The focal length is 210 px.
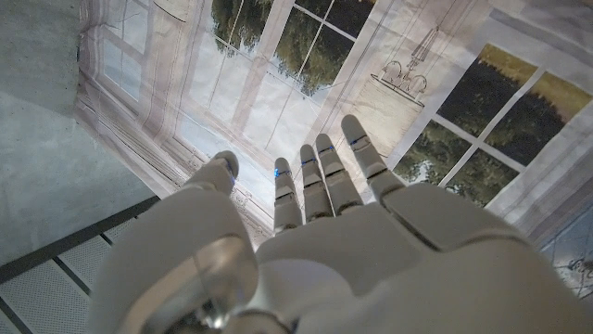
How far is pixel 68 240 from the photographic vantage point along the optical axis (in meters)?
1.11

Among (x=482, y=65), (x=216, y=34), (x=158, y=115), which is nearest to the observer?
(x=482, y=65)

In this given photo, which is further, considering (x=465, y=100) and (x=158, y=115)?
(x=158, y=115)

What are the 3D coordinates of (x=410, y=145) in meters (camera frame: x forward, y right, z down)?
(0.401, 0.232, -0.048)

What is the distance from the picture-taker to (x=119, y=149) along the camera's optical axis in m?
0.74

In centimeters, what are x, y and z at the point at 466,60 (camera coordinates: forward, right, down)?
(34.9, 29.6, -17.3)

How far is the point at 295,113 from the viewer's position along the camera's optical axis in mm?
472

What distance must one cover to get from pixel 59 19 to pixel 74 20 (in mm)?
36

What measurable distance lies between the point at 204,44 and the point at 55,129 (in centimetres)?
79.6

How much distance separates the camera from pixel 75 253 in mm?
1094

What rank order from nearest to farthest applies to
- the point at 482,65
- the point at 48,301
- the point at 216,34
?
the point at 482,65
the point at 216,34
the point at 48,301

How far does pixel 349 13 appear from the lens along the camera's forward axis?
39.4 centimetres

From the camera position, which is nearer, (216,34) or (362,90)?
(362,90)

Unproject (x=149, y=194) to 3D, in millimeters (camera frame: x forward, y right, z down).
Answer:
(1503, -1038, 149)

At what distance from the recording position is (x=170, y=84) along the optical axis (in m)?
0.59

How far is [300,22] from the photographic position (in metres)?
0.43

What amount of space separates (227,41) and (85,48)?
59.5cm

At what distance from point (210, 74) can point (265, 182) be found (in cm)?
29.3

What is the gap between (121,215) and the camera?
134.3 cm

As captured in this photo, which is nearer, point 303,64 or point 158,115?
point 303,64

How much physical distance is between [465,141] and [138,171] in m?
0.93

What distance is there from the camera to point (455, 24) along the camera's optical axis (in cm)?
34.4

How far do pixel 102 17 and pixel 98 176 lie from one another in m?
0.77
